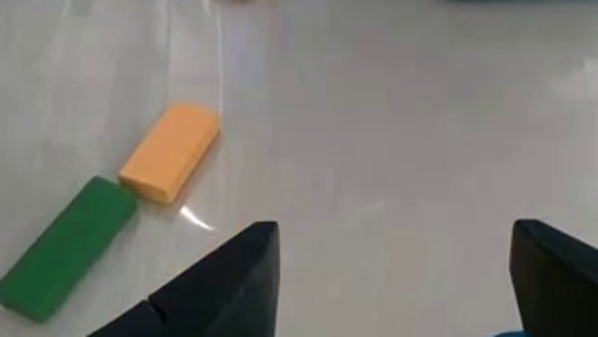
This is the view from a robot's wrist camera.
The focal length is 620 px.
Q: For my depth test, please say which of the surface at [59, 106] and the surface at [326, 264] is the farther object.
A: The surface at [59, 106]
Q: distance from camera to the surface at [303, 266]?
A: Around 30.9cm
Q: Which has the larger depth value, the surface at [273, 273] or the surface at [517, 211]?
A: The surface at [517, 211]
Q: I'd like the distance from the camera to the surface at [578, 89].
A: Around 39.1cm
